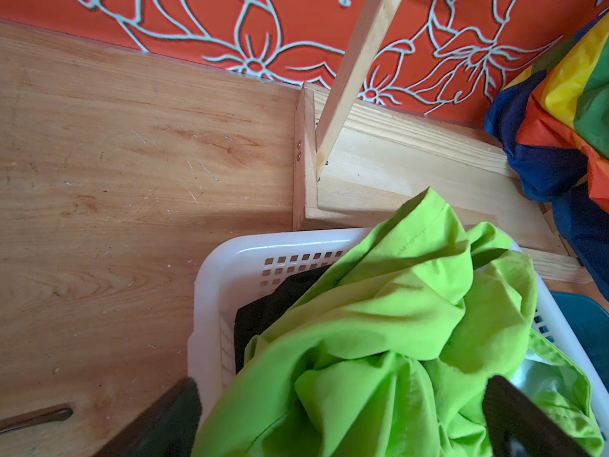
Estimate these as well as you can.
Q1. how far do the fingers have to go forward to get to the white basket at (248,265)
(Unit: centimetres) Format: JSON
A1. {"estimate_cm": 12.5}

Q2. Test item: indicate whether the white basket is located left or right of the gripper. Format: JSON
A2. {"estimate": "left"}

